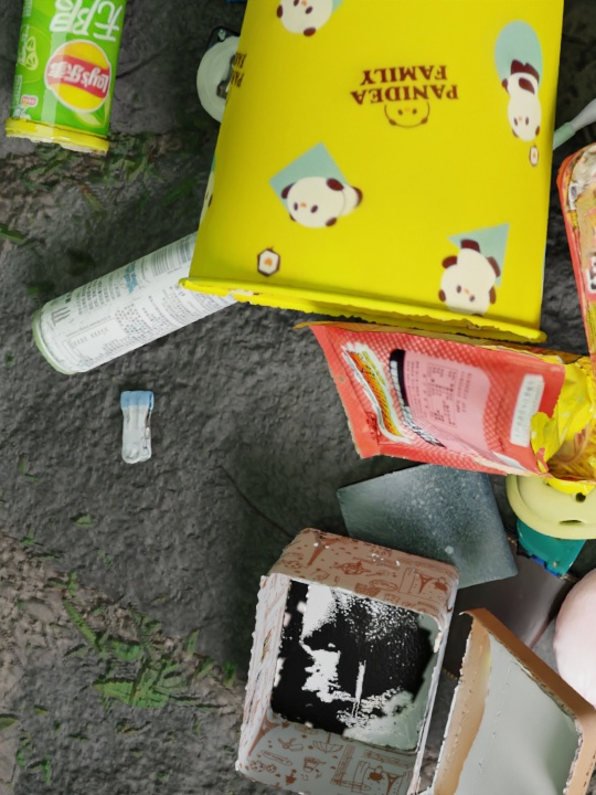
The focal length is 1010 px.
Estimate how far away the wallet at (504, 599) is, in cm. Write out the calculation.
Endpoints: (530, 557), (453, 680)
Physical size ≈ 10.8 cm
Apparent size = √((530 − 453)² + (680 − 557)²) = 145 px
Distance = focal length × physical size / apparent size = 1010 × 10.8 / 145 = 75.2 cm
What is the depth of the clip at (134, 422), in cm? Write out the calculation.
Endpoints: (136, 390), (136, 463)
Physical size ≈ 5.6 cm
Apparent size = 463 − 390 = 73 px
Distance = focal length × physical size / apparent size = 1010 × 5.6 / 73 = 77.5 cm
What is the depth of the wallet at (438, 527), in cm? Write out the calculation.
Endpoints: (345, 526), (504, 527)
Physical size ≈ 11.7 cm
Apparent size = √((504 − 345)² + (527 − 526)²) = 159 px
Distance = focal length × physical size / apparent size = 1010 × 11.7 / 159 = 74.3 cm
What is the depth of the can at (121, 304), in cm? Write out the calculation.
Endpoints: (33, 340), (190, 264)
Physical size ≈ 12.9 cm
Apparent size = √((190 − 33)² + (340 − 264)²) = 174 px
Distance = focal length × physical size / apparent size = 1010 × 12.9 / 174 = 74.9 cm
